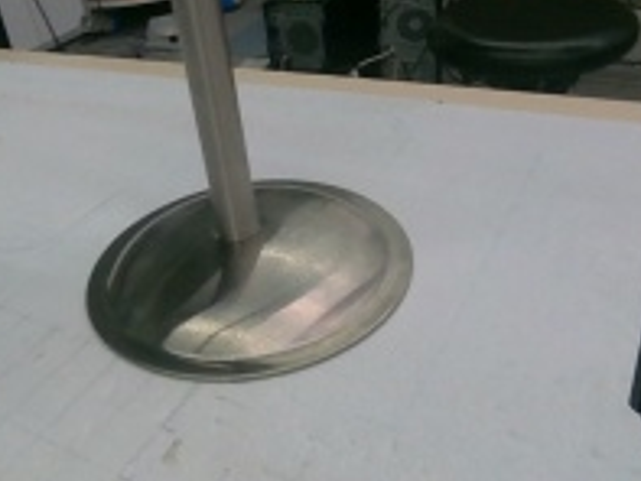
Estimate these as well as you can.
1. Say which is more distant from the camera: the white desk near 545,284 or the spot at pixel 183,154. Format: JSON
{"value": "spot at pixel 183,154"}
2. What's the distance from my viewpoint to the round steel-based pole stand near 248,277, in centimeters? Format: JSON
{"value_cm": 30.7}
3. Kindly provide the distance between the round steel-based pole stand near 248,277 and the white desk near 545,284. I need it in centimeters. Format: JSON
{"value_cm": 12.2}
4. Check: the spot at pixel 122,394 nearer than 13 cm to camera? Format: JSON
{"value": false}
